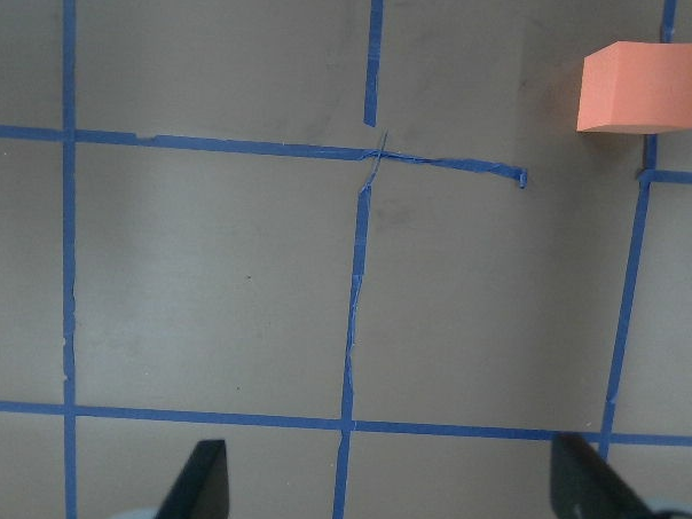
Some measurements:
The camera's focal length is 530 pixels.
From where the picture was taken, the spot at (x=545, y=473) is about 48.9 centimetres away.
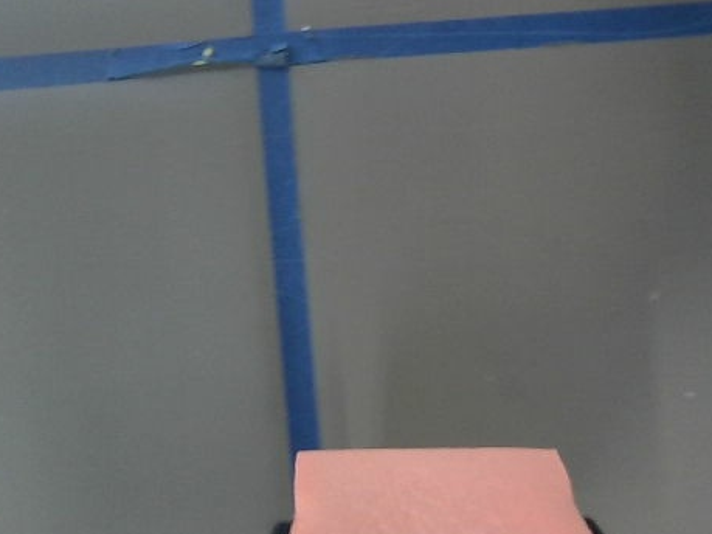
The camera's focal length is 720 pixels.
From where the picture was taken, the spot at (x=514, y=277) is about 22.2 centimetres away.
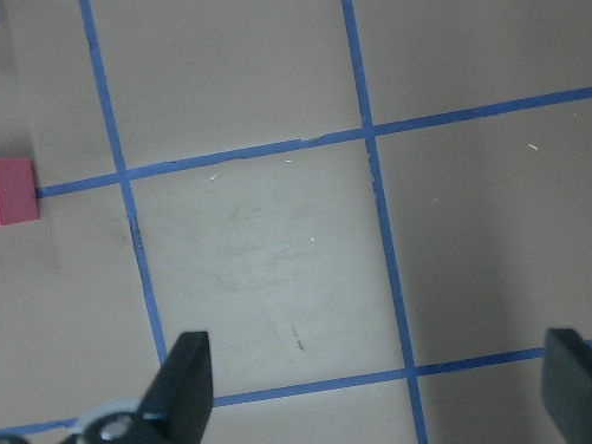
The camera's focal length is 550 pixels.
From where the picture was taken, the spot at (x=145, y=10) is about 51.4 centimetres away.
